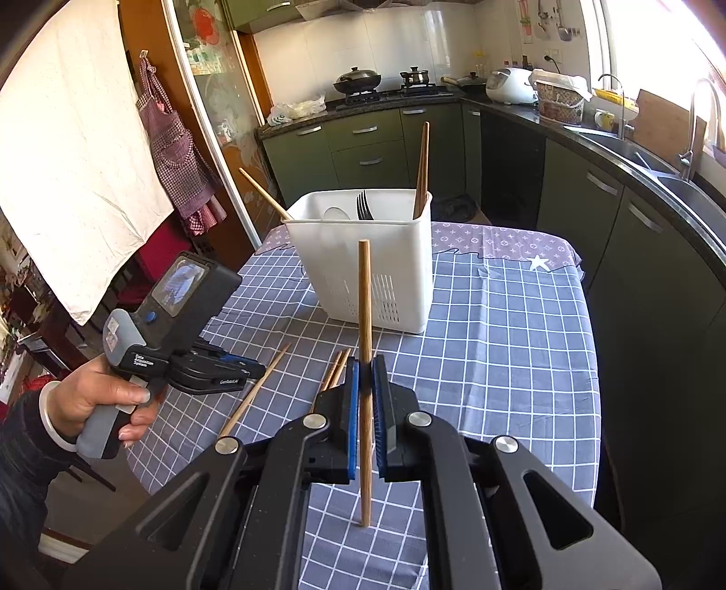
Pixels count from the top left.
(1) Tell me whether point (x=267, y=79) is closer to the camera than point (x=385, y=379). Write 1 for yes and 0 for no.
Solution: 0
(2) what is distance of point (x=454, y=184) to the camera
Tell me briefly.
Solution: Roughly 177.1cm.
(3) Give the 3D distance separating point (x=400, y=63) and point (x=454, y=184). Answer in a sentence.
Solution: I'd say 104.4cm.
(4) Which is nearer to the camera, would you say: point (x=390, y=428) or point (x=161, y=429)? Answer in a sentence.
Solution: Point (x=390, y=428) is nearer.
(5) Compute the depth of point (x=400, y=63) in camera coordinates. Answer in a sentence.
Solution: I'd say 152.0cm.
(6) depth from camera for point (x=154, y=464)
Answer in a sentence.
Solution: The depth is 25.2cm.
